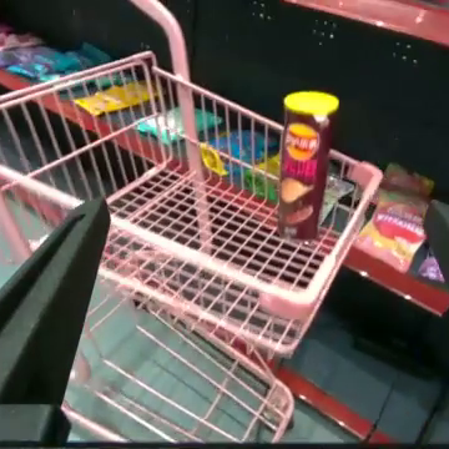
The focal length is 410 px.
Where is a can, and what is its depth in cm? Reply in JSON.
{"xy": [304, 162], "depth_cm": 54.3}
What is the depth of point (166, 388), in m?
1.03
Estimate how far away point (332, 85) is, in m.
0.95
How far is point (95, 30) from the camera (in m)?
1.29
